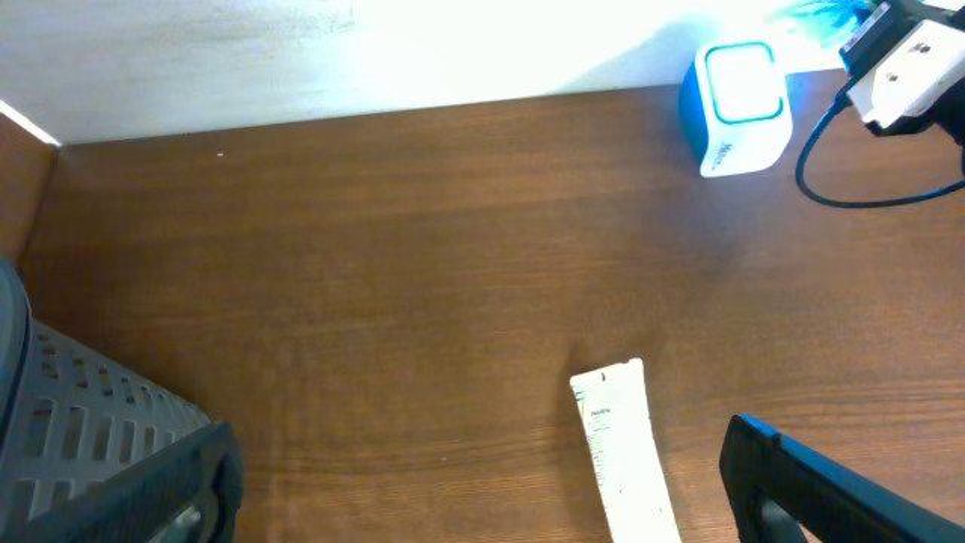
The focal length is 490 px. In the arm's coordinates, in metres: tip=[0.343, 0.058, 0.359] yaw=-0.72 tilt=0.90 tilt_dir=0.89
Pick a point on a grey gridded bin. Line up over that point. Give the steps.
Grey gridded bin: at (92, 417)
Where the gripper would land: (503, 490)
Offset right in the picture ≈ -0.235 m
Offset up in the picture ≈ 0.032 m
Picture right, in the arm's axes = (cos(yaw), sin(yaw)) = (cos(-0.72), sin(-0.72)) = (0.752, -0.659)
Picture up, in the arm's axes = (-sin(yaw), cos(yaw)) = (0.659, 0.752)
Move = offset right * picture right + offset up * picture up = -0.235 * (0.752, -0.659) + 0.032 * (0.659, 0.752) = (-0.156, 0.179) m
Target = tip + move = (0.343, 0.058) + (-0.156, 0.179) = (0.187, 0.237) m
Distance to move = sqrt((-0.156)^2 + 0.179^2) = 0.237 m
Already lined up (within 0.02 m)? 0.237 >= 0.02, so no
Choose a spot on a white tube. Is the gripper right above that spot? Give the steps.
White tube: at (608, 389)
Where the gripper would land: (503, 490)
Offset right in the picture ≈ 0.096 m
Offset up in the picture ≈ 0.083 m
Picture right, in the arm's axes = (cos(yaw), sin(yaw)) = (cos(-0.72), sin(-0.72)) = (0.752, -0.659)
Picture up, in the arm's axes = (-sin(yaw), cos(yaw)) = (0.659, 0.752)
Move = offset right * picture right + offset up * picture up = 0.096 * (0.752, -0.659) + 0.083 * (0.659, 0.752) = (0.127, -0.001) m
Target = tip + move = (0.343, 0.058) + (0.127, -0.001) = (0.470, 0.057) m
Distance to move = sqrt(0.127^2 + (-0.001)^2) = 0.127 m
Lined up (within 0.02 m)? 0.127 >= 0.02, so no
